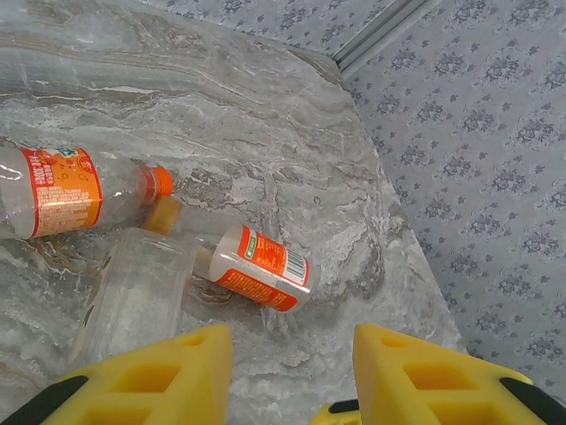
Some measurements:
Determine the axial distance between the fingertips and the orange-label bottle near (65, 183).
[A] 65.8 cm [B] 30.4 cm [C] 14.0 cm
[C] 14.0 cm
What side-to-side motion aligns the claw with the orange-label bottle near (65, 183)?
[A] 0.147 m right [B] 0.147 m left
[B] 0.147 m left
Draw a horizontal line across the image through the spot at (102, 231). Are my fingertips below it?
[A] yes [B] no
[A] yes
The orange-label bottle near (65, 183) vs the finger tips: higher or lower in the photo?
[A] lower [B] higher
[B] higher
